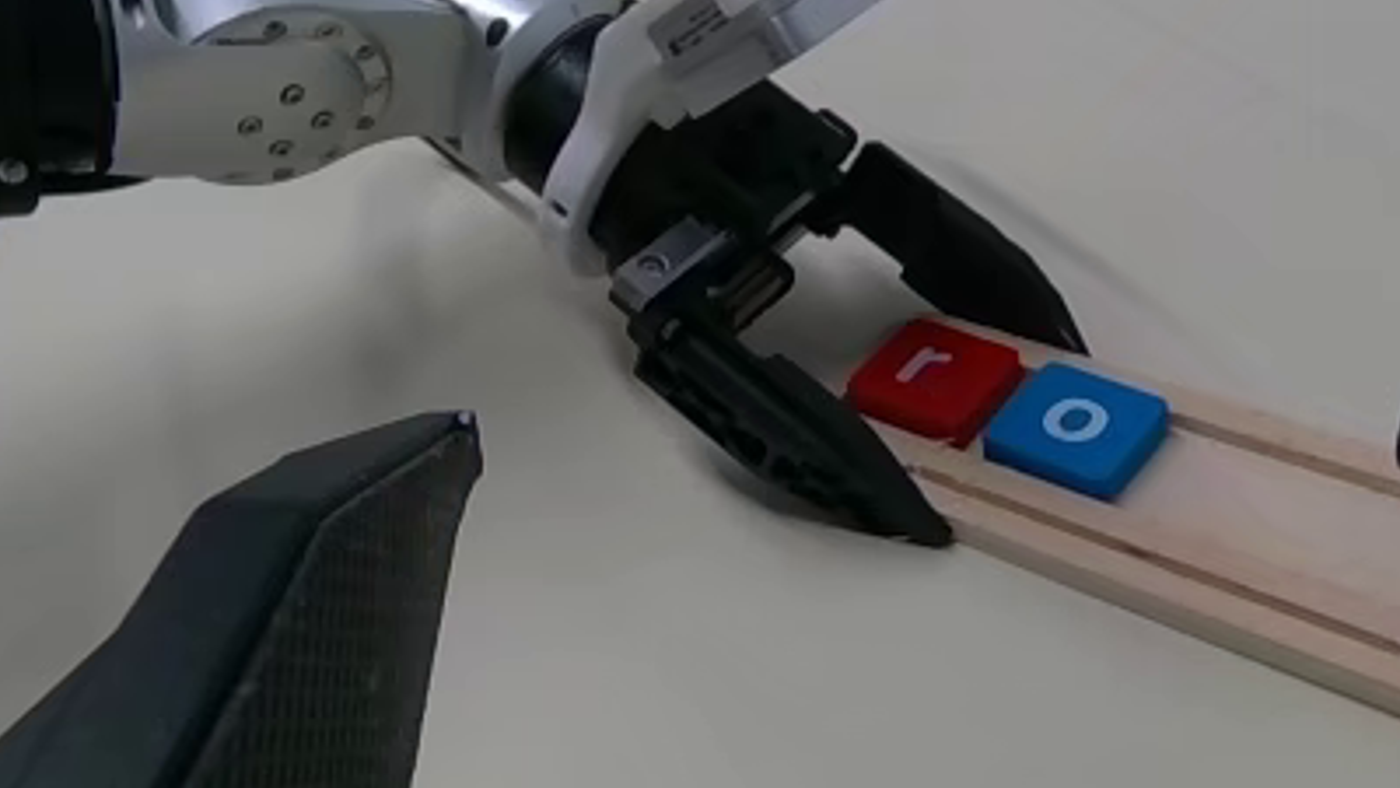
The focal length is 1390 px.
Query: What is the distance between the camera and the blue block at (1083, 432)? No need to be exact.
Result: Somewhere near 29cm.
Query: Check whether the width of the blue block at (1083, 432) is under 1.3cm. Yes or no?
Result: No.
